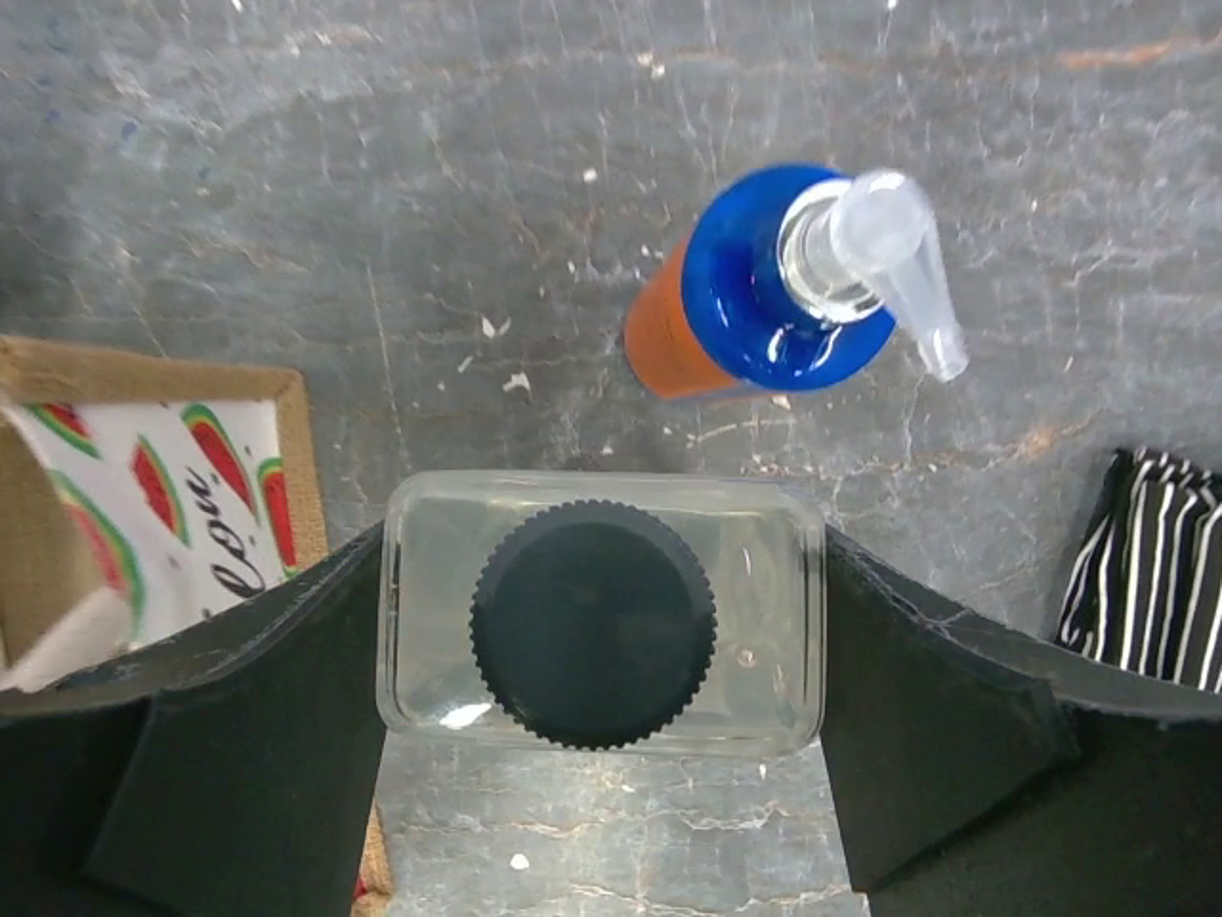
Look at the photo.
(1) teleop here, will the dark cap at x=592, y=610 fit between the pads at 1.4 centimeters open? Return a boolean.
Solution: false
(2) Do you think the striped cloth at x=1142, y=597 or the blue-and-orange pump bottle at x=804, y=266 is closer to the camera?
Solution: blue-and-orange pump bottle
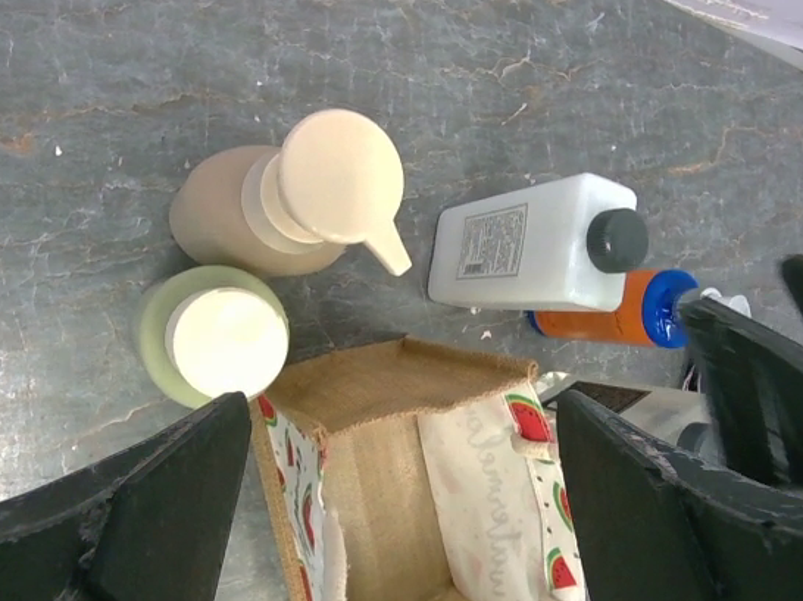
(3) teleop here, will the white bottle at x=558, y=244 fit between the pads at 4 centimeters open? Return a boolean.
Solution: false
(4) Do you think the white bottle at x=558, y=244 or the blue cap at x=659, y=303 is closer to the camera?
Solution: white bottle
